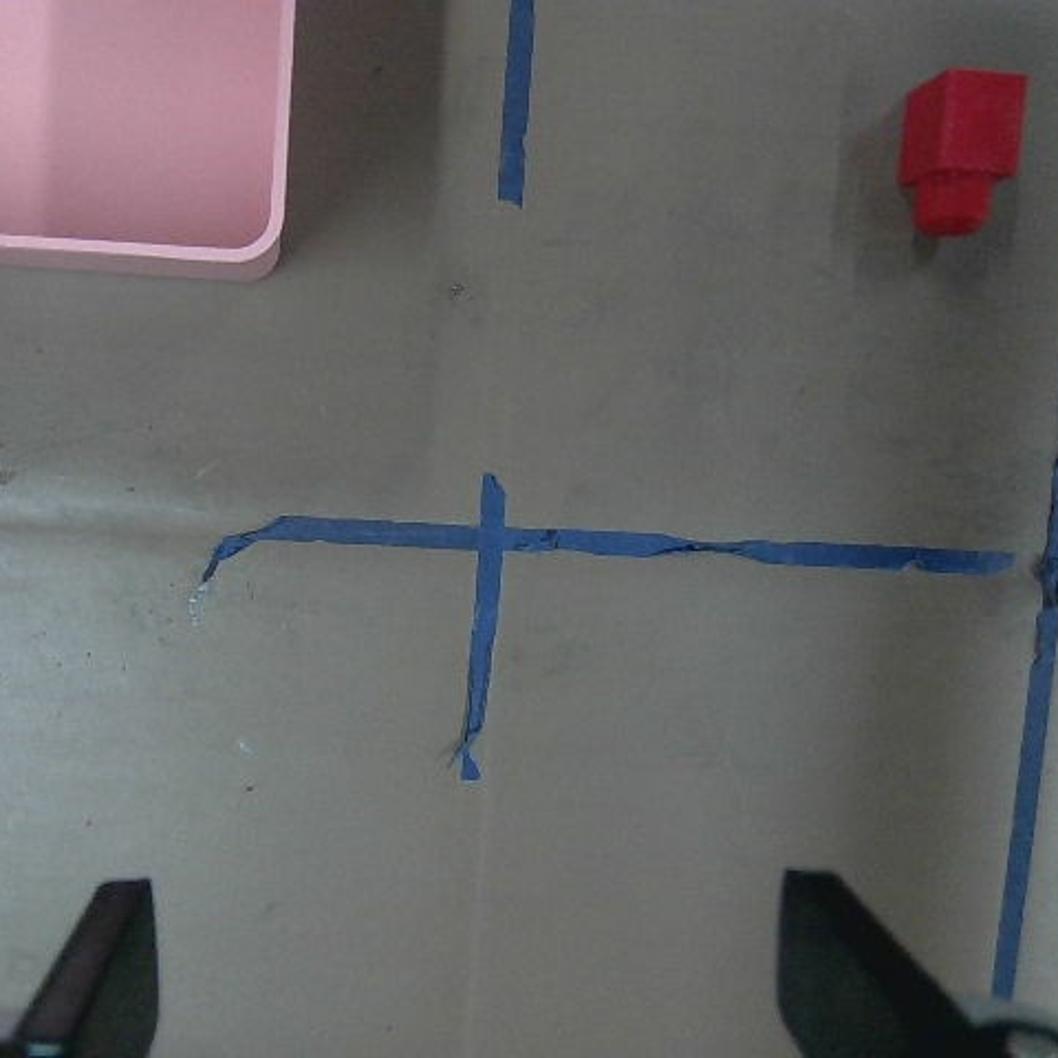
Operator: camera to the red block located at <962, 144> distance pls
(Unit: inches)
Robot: I'd say 15.0 inches.
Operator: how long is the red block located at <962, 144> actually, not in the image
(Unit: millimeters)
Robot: close to 59 millimeters
